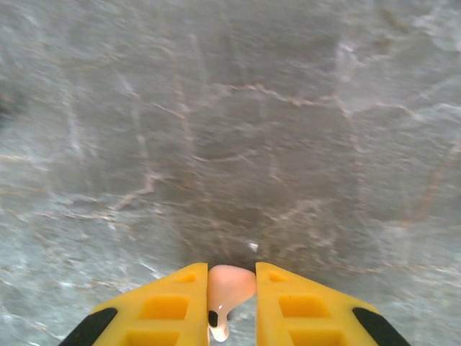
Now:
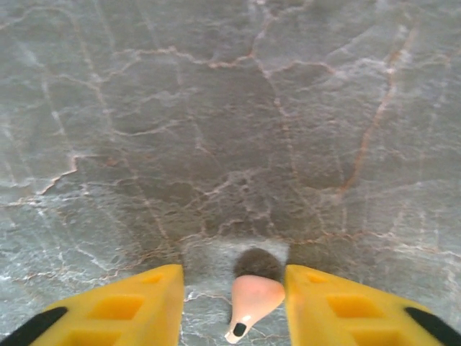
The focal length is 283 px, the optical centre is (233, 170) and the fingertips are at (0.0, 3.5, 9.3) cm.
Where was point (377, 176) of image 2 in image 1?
[444, 213]
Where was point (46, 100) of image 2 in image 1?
[134, 125]
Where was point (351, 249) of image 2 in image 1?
[411, 281]
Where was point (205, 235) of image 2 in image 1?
[267, 258]
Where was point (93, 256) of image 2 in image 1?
[154, 271]
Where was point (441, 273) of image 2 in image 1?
out of view
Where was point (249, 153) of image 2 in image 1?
[321, 184]
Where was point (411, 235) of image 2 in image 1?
out of view
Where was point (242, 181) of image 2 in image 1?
[310, 209]
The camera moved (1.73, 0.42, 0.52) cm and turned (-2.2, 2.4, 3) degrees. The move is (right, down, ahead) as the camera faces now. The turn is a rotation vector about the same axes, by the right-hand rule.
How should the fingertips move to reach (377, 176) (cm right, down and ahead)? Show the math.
Match in image 1: (444, 213)
Lens distortion: small
With the camera's turn undone = (444, 213) rotated by (2.2, -2.4, -3) degrees = (427, 190)
Shift in x = 427 - 377 = 50 px
Pixels from centre = 427 - 233 = 194 px
Depth = (focal length × move right - pixels from centre × move ahead) / shift = (283 × 1.73 - 194 × 0.52) / 50 = (489.59 - 100.88) / 50 = 388.71 / 50 = 7.8 cm
Right of the camera = (x - centre x) × depth / focal length = (377 - 233) × 7.8 / 283 = 4.0 cm
Down from the camera = (y - centre y) × depth / focal length = (176 - 170) × 7.8 / 283 = 0.2 cm
Offset = (right, down, depth) - fingertips = (4.0, 0.2, 7.8) - (0.0, 3.5, 9.3) = (4.0, -3.3, -1.5) cm
Between the fingers? no
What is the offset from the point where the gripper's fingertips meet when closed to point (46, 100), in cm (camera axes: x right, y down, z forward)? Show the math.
Match in image 1: (134, 125)
Lens distortion: small
With the camera's turn undone = (134, 125) rotated by (2.2, -2.4, -3) degrees = (117, 119)
Shift in x = 117 - 46 = 71 px
Pixels from centre = 117 - 233 = -116 px
Depth = (focal length × move right - pixels from centre × move ahead) / shift = (283 × 1.73 - (-116) × 0.52) / 71 = (489.59 - (-60.32)) / 71 = 549.91 / 71 = 7.7 cm
Right of the camera = (x - centre x) × depth / focal length = (46 - 233) × 7.7 / 283 = -5.1 cm
Down from the camera = (y - centre y) × depth / focal length = (100 - 170) × 7.7 / 283 = -1.9 cm
Offset = (right, down, depth) - fingertips = (-5.1, -1.9, 7.7) - (0.0, 3.5, 9.3) = (-5.1, -5.4, -1.6) cm
Between the fingers? no
